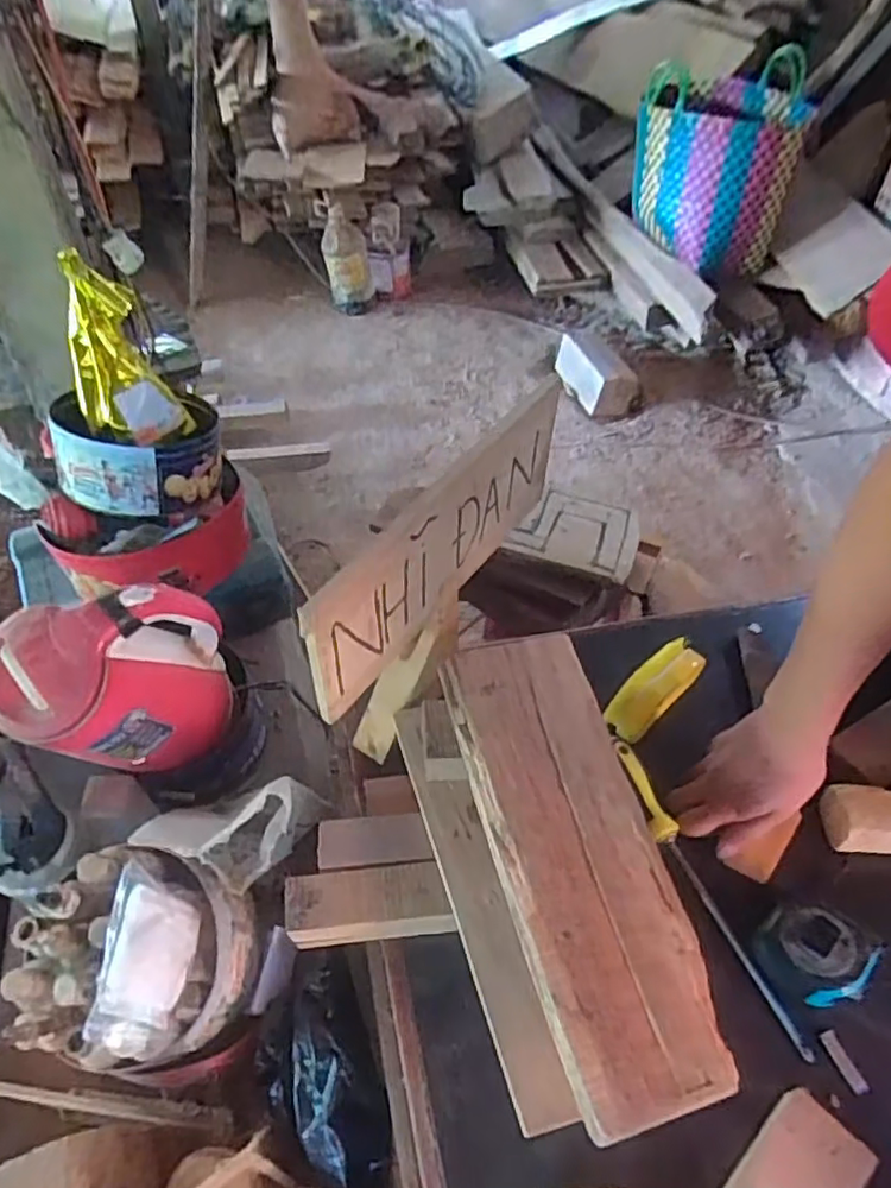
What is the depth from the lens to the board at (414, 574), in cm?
62.5
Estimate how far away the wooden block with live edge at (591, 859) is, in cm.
54.0
